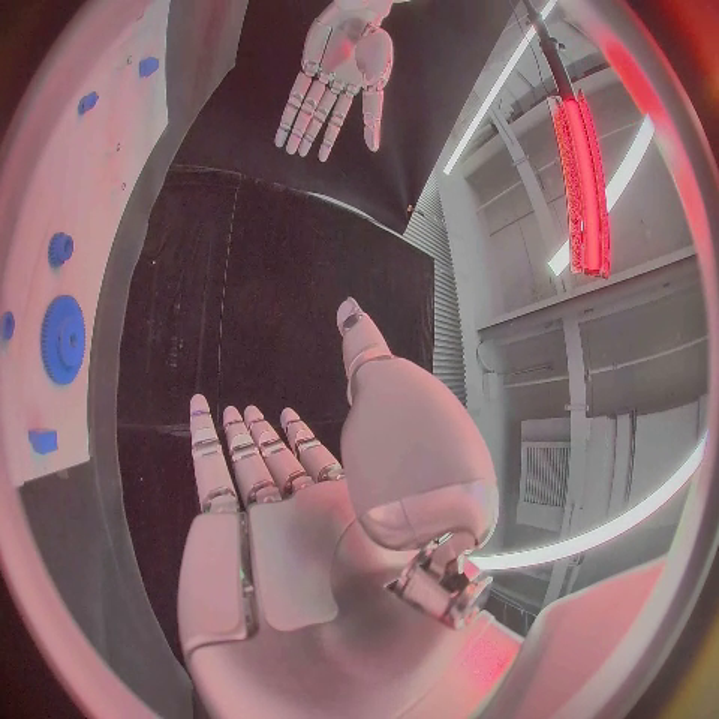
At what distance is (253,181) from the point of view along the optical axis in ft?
2.27

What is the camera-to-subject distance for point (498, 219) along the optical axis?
6.913 ft

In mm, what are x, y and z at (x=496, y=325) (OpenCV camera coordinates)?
(1410, -259, 1675)

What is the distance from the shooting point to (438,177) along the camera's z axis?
68.60 inches

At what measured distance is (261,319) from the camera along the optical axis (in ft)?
2.44

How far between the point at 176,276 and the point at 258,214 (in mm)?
387

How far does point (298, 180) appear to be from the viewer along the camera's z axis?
76.1 centimetres

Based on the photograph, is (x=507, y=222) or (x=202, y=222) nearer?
(x=202, y=222)

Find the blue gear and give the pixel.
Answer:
(60,339)

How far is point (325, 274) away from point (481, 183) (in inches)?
113.50

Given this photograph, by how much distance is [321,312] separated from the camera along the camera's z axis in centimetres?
86.9

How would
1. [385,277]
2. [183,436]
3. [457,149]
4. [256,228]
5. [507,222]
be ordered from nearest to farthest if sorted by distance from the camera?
1. [183,436]
2. [256,228]
3. [385,277]
4. [457,149]
5. [507,222]

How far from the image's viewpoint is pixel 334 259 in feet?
2.95

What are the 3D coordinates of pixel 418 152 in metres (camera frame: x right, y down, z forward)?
(0.384, -0.961, 0.901)

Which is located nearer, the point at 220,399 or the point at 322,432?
the point at 220,399

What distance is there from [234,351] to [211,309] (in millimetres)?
156

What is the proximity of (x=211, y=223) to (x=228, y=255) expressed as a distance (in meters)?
0.13

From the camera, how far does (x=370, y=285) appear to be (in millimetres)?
997
